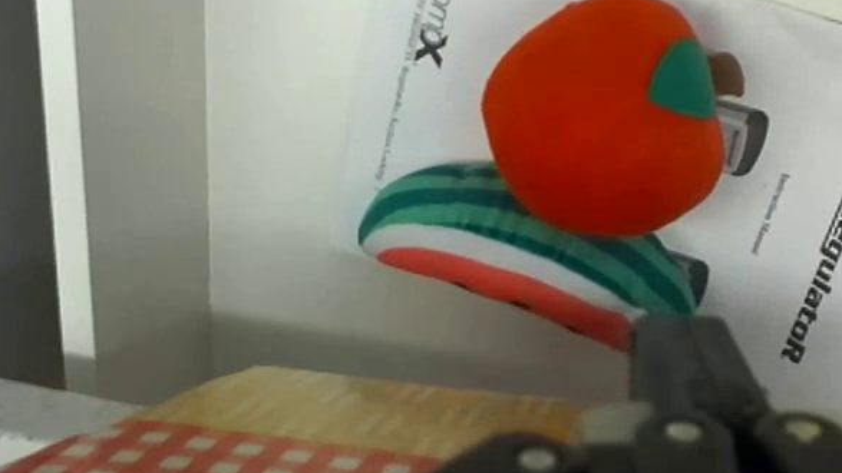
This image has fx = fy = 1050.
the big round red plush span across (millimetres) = 73
